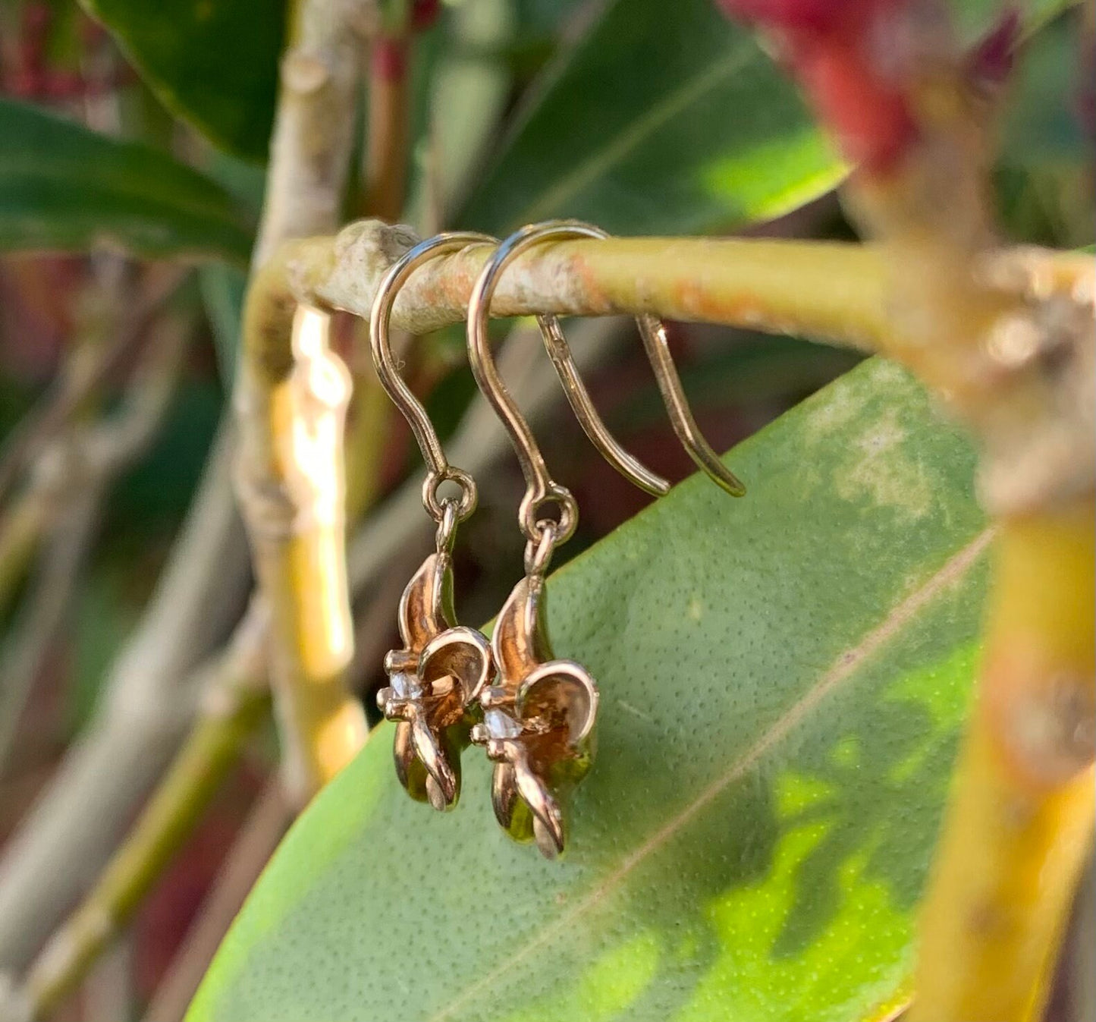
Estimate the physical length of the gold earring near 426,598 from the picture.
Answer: Around 0.02 m
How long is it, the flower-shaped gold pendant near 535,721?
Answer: Around 0.01 m
